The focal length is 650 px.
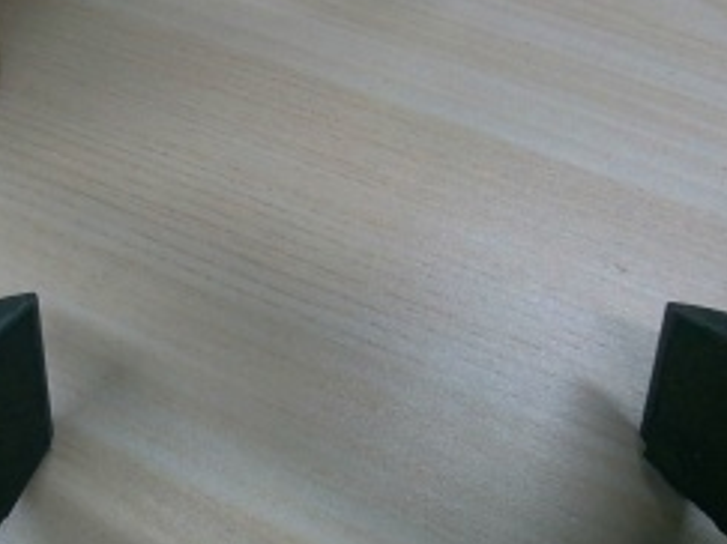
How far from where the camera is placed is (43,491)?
0.089 metres

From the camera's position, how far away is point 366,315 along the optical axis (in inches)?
4.26

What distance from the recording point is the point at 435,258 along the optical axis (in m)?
0.115

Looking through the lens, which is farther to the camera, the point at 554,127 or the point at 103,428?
the point at 554,127

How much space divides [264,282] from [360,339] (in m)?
0.019

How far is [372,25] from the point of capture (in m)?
0.141

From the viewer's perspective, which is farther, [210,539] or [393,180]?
[393,180]

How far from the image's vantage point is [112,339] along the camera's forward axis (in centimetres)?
10.1

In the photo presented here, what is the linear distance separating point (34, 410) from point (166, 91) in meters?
0.075

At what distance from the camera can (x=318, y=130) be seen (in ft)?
0.413

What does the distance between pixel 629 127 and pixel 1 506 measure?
12.5cm

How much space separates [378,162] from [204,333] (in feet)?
0.151

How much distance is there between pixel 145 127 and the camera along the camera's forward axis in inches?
4.80

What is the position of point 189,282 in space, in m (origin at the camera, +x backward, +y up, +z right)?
(-0.107, -0.002, -0.029)

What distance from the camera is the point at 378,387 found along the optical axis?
103 mm

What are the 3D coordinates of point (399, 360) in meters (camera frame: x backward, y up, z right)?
(-0.105, -0.014, 0.005)

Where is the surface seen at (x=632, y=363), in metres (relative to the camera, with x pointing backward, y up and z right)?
(-0.109, -0.015, 0.042)

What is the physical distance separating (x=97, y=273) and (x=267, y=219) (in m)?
0.031

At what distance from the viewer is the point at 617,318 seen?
0.113 m
